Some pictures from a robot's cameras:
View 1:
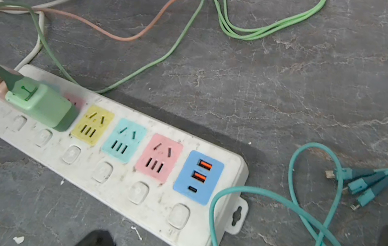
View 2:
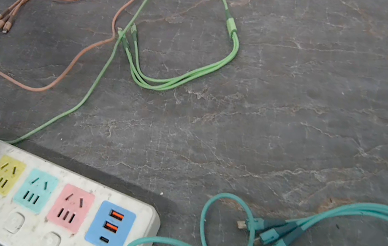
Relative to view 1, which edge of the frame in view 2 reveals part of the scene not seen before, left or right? right
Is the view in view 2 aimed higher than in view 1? yes
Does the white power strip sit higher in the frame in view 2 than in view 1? no
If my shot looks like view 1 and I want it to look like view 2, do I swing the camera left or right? right
